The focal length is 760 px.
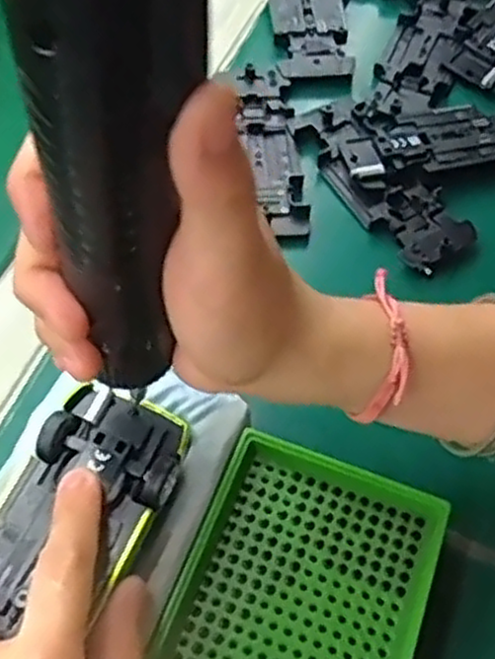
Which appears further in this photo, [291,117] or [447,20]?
[447,20]

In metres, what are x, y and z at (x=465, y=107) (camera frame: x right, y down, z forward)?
(0.129, -0.132, 0.448)

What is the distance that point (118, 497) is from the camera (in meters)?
0.282

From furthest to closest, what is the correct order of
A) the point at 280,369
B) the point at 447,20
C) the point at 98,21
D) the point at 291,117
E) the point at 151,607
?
the point at 447,20 → the point at 291,117 → the point at 151,607 → the point at 280,369 → the point at 98,21

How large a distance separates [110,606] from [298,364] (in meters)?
0.107

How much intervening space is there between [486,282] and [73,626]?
27.7 centimetres

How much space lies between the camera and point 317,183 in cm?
43.3

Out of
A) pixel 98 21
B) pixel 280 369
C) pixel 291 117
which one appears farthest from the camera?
pixel 291 117

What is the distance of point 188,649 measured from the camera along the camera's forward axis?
28.7 cm

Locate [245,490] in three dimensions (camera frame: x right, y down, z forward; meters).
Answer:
(-0.001, 0.068, 0.321)

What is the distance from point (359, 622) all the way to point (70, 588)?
0.118 meters

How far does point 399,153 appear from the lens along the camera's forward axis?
421 millimetres

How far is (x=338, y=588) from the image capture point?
30.1 centimetres

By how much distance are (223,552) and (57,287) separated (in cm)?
14.0

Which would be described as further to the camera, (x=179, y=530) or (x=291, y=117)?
(x=291, y=117)

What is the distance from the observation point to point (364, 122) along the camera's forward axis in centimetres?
44.3

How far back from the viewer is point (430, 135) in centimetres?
42.8

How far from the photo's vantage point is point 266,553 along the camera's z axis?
307 millimetres

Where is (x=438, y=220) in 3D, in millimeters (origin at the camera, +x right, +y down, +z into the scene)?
(102, -59, 406)

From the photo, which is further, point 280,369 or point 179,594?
point 179,594

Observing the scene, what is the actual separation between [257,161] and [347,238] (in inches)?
2.67

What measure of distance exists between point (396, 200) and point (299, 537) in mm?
197

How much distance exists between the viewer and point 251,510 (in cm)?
31.6
